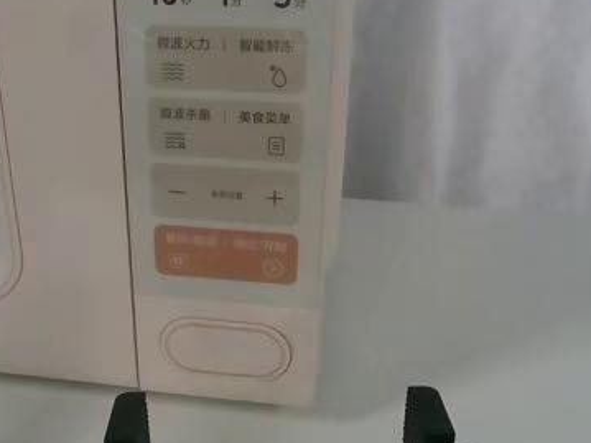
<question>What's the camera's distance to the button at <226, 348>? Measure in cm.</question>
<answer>28.2 cm</answer>
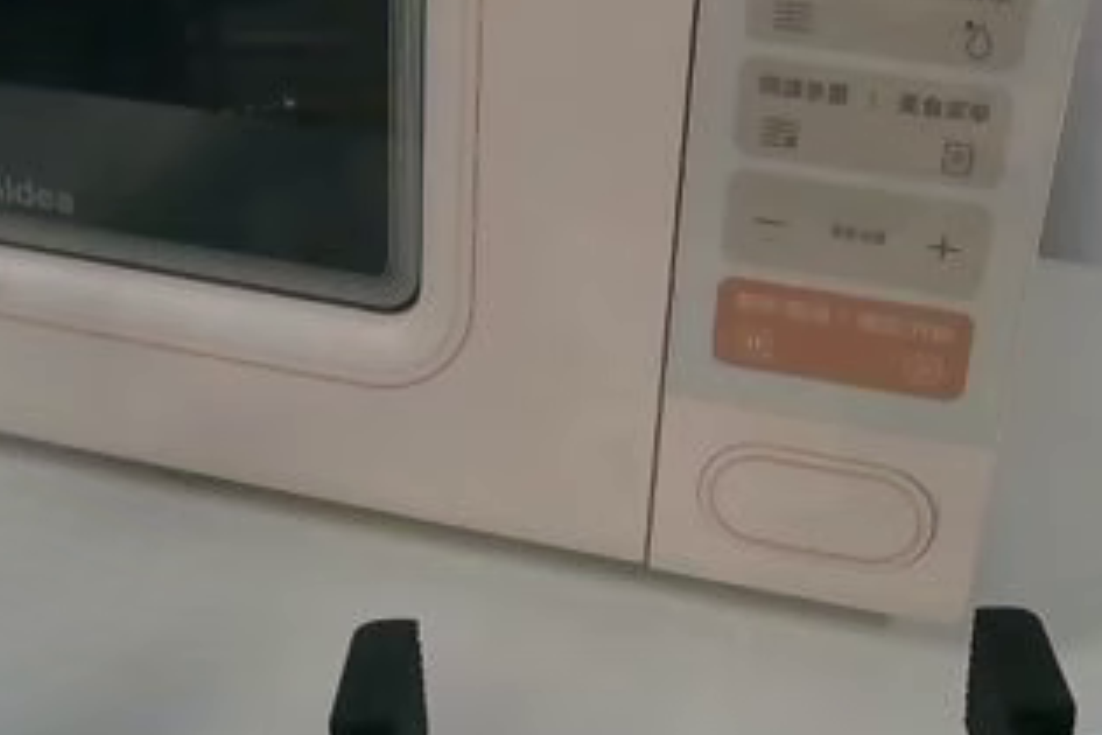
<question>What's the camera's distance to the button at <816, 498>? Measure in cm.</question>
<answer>33.6 cm</answer>
